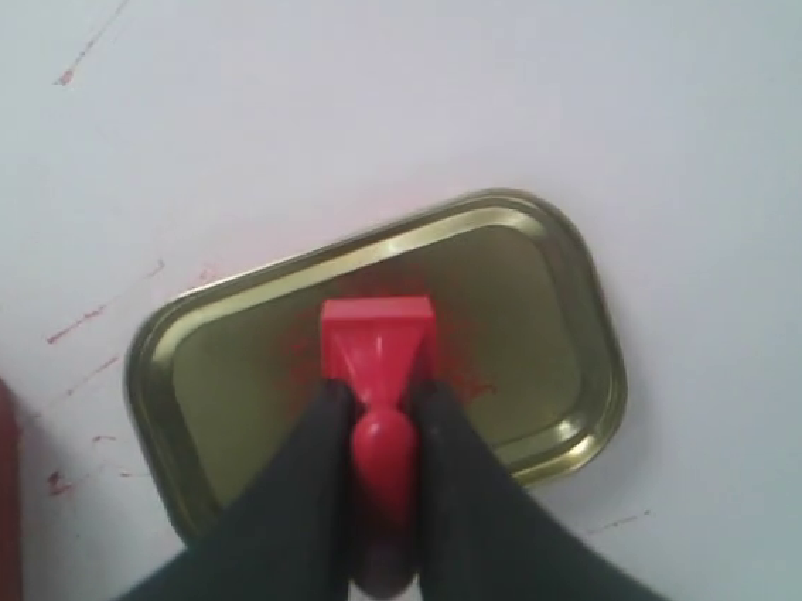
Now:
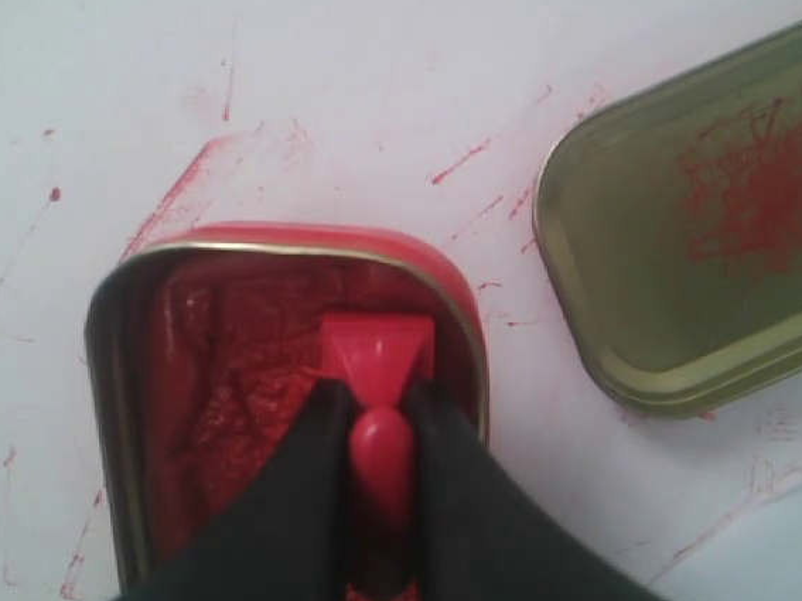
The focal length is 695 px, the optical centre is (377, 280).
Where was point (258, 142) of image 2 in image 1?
out of view
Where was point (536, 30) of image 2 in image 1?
[150, 208]
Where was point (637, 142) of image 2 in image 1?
[242, 315]
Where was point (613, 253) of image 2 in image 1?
[220, 416]
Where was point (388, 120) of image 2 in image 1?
[7, 283]
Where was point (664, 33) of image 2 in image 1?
[272, 216]
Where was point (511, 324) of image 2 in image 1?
[125, 475]
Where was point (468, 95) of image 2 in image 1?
[85, 263]
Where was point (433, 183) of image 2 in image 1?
[49, 342]
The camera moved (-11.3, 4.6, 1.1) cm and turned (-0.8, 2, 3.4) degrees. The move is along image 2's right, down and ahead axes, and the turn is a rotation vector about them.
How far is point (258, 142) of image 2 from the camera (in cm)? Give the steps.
In image 1: out of view, so can't triangulate
Depth by eye ≈ 18.0 cm
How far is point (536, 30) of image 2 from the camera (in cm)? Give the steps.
In image 1: (150, 208)
Lens distortion: small
Corrected for the turn = (150, 208) rotated by (0.8, -2, -3.4) degrees = (118, 212)
Parallax in x = 118 - 536 = -418 px
Pixels from centre = 118 - 377 = -259 px
Depth = (focal length · move right - pixels from centre · move ahead) / parallax = (695 · (-11.3) - (-259) · 1.1) / (-418) = (-7853.5 - (-284.9)) / (-418) = -7568.6 / (-418) = 18.1 cm
